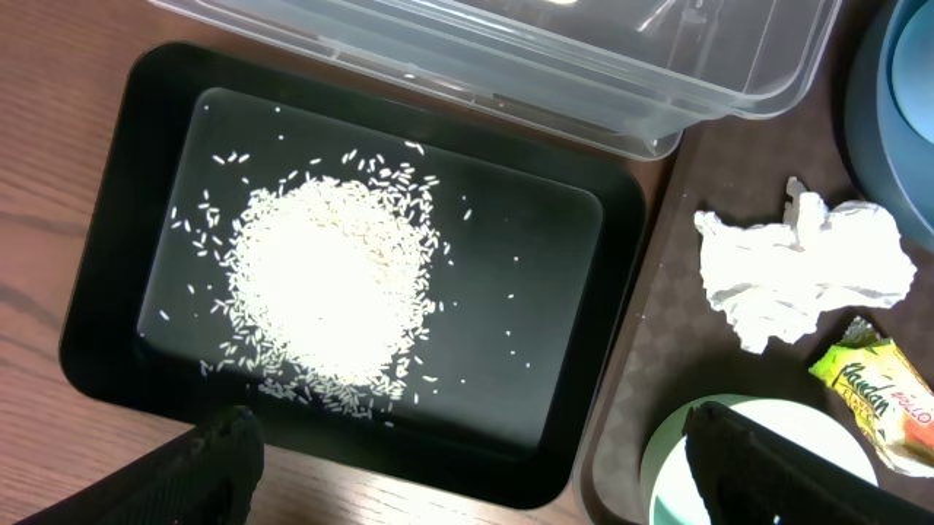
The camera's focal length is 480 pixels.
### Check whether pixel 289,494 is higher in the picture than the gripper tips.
No

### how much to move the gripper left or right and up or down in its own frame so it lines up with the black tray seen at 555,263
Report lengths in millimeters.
Right by 50 mm and down by 50 mm

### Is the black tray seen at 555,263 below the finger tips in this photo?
No

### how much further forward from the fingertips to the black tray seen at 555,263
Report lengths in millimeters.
Approximately 179 mm

